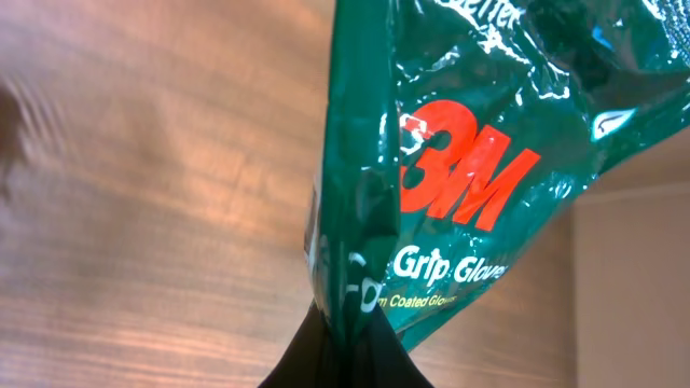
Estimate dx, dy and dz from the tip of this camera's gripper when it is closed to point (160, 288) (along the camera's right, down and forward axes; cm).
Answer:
(-20.7, 7.1, 29.2)

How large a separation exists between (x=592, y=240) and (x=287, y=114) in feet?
2.982

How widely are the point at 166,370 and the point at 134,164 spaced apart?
231 millimetres

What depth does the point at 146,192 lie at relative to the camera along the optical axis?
395mm

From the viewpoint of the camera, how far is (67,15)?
0.381 m

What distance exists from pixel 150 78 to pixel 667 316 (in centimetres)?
111.8

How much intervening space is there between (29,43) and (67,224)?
7.55 inches

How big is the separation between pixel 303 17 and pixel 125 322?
497 millimetres

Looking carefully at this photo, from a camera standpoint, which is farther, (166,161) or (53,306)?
(166,161)

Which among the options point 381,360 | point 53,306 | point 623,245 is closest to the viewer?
point 381,360

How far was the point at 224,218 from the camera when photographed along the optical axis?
1.448 ft

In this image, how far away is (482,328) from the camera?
27.15 inches

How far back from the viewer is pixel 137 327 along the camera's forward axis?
369 mm

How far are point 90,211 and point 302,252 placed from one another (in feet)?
0.830

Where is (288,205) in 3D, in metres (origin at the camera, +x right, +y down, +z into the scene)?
(-0.082, 0.015, 0.495)

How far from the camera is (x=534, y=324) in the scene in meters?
0.797

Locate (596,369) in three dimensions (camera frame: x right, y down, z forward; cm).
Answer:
(61.6, 43.0, 85.2)

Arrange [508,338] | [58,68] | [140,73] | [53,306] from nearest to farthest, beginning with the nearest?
[53,306] → [58,68] → [140,73] → [508,338]

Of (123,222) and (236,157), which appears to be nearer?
(123,222)

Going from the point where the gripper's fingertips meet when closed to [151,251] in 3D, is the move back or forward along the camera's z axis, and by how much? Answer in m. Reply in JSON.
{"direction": "forward", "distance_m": 0.293}

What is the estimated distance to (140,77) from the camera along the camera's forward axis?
1.354 ft

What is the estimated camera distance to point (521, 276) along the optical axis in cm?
79.9

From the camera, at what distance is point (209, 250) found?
424mm

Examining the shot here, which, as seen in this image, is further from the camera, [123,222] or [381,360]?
[123,222]

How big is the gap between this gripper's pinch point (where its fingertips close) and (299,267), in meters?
0.404

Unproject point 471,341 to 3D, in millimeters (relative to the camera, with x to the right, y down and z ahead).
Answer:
(239, 280, 665)

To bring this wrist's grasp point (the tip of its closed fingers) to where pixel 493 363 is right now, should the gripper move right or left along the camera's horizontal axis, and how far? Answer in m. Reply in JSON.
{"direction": "right", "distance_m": 0.293}
